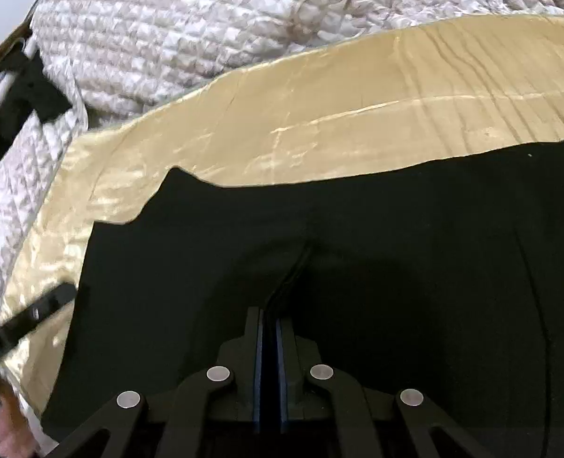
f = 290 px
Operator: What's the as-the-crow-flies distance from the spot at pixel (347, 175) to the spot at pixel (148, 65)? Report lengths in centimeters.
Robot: I'd say 44.0 cm.
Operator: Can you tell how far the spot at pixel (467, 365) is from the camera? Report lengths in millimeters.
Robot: The depth is 81 mm.
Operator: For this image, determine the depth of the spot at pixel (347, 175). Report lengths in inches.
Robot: Roughly 6.6 in from the viewpoint.
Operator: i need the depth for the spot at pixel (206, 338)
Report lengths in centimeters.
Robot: It's roughly 13.2 cm from the lens.
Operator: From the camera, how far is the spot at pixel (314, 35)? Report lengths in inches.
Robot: 13.1 in.
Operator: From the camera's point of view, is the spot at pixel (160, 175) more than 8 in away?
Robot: yes
